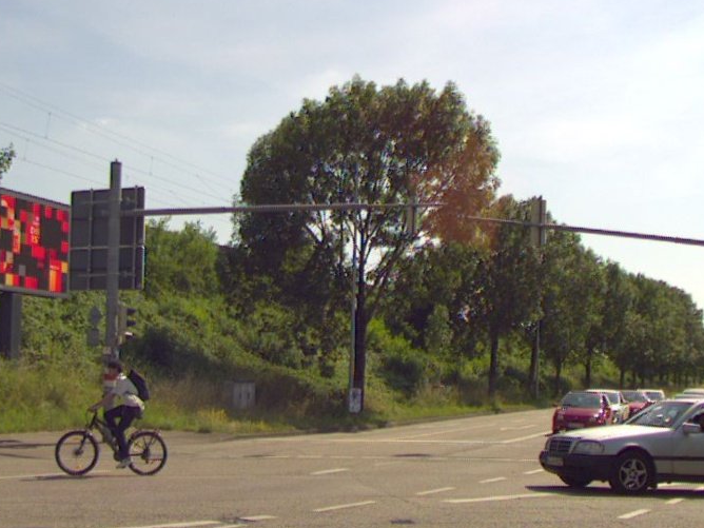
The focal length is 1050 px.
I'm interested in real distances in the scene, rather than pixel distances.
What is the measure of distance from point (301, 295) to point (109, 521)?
96.1 ft

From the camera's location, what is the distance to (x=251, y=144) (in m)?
42.3

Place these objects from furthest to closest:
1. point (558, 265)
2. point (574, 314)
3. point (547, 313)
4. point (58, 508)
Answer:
1. point (574, 314)
2. point (547, 313)
3. point (558, 265)
4. point (58, 508)

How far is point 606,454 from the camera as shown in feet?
49.7

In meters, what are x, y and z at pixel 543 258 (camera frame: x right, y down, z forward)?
(10.65, -0.24, 61.24)

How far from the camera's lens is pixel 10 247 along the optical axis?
2922 cm

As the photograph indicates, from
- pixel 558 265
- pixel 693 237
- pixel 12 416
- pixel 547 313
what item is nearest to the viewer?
pixel 12 416

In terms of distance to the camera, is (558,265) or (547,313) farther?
(547,313)

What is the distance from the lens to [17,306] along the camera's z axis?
3321 cm

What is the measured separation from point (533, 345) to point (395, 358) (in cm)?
1680

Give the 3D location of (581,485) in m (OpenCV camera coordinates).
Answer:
(3.44, 3.26, 16.28)

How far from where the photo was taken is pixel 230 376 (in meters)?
39.7

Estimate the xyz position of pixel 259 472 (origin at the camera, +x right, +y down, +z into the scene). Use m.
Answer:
(-1.53, 3.33, 17.10)

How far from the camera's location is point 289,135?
137 ft

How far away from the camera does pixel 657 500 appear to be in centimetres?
1406

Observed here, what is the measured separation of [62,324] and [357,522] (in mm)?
26341

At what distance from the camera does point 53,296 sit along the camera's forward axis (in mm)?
31180

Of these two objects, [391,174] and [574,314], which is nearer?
[391,174]

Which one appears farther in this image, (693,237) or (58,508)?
(693,237)

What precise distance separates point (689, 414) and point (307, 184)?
29.7 m

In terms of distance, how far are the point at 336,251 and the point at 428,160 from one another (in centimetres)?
558

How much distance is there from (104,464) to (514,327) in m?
47.4

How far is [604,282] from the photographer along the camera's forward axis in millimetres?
75064
